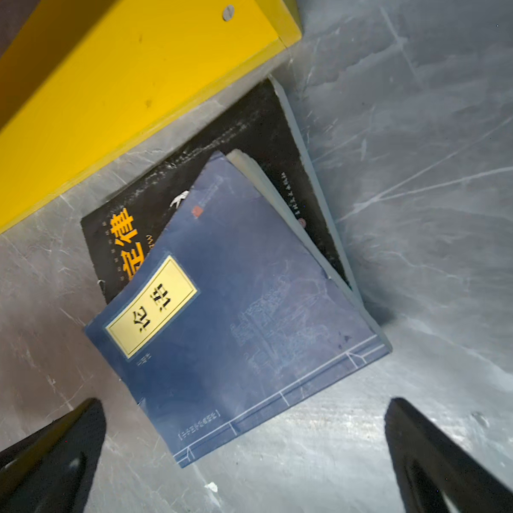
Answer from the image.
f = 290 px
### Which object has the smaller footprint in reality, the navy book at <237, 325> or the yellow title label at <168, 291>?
yellow title label

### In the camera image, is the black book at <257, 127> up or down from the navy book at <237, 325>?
up

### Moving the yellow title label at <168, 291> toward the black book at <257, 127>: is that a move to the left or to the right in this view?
right

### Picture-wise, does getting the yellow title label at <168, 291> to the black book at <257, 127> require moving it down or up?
up

